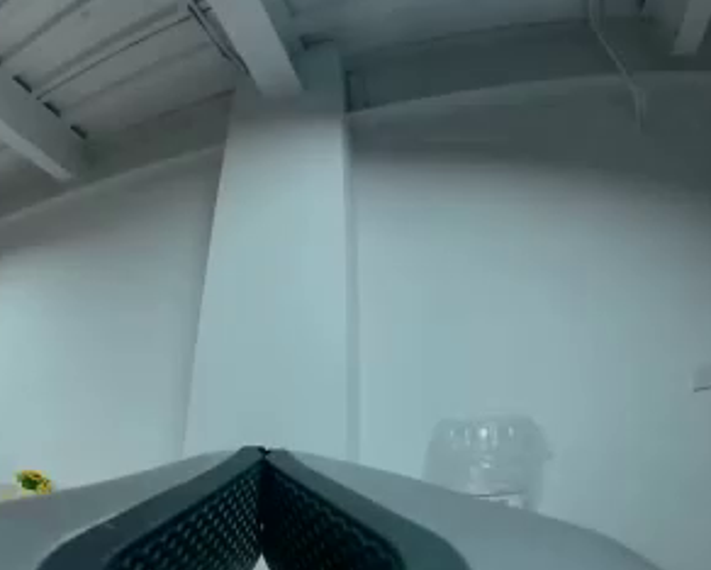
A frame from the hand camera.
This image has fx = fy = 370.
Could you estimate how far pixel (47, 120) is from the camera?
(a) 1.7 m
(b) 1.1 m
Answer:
a
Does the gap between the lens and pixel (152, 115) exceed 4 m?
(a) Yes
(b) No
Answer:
b
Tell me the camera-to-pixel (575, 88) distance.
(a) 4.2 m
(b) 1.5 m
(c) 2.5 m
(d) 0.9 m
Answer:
b
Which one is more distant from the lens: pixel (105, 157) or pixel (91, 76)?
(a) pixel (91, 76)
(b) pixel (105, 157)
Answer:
b
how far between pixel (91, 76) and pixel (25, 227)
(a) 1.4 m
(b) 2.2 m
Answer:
a
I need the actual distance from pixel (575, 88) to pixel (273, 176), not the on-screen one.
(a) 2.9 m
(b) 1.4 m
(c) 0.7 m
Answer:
b
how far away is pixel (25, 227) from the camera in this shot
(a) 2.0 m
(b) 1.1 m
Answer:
a
